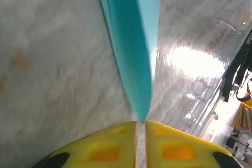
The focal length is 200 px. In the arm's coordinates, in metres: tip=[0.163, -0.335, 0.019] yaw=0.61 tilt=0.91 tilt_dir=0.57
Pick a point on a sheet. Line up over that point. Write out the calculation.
Sheet: at (130, 36)
Where the gripper would land: (127, 124)
Gap right in the image ≈ -0.001 m
Gap up in the image ≈ 0.047 m
Image right, in the arm's axes = (cos(yaw), sin(yaw)) = (cos(0.61), sin(0.61)) = (0.820, 0.573)
Image up, in the arm's axes = (-sin(yaw), cos(yaw)) = (-0.573, 0.820)
Move = gap right × image right + gap up × image up = -0.001 × (0.820, 0.573) + 0.047 × (-0.573, 0.820) = (-0.028, 0.038) m
Target = tip + move = (0.163, -0.335) + (-0.028, 0.038) = (0.135, -0.297) m
Distance to move = √((-0.028)² + 0.038²) = 0.047 m
Lined up to begin with (within 0.02 m)? 0.047 ≥ 0.02, so no
